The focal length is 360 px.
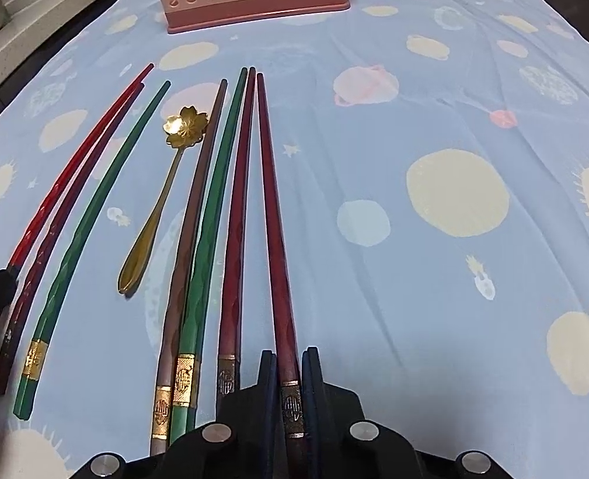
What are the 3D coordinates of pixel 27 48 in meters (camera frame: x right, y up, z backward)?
(-0.387, 0.293, -0.367)

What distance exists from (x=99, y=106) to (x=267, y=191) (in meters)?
0.187

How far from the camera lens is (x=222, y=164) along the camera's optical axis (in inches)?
7.23

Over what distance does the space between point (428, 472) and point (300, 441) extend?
52 millimetres

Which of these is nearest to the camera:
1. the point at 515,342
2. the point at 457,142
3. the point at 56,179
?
the point at 515,342

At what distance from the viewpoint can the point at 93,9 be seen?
0.487 m

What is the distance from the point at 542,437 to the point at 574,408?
0.76 inches

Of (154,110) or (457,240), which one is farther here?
(154,110)

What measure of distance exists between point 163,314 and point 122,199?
0.079 meters

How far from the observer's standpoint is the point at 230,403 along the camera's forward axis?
0.089 meters

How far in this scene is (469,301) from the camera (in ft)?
0.421

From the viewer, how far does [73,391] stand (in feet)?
0.406

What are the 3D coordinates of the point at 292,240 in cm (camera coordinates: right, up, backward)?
(-0.1, -0.1, -15.3)

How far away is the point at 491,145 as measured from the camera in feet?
0.569

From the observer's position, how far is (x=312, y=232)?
15.4 cm

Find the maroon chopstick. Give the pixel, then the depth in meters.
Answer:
[274,231], 0.156 meters

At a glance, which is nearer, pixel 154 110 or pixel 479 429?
pixel 479 429

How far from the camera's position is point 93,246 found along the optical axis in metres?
0.167
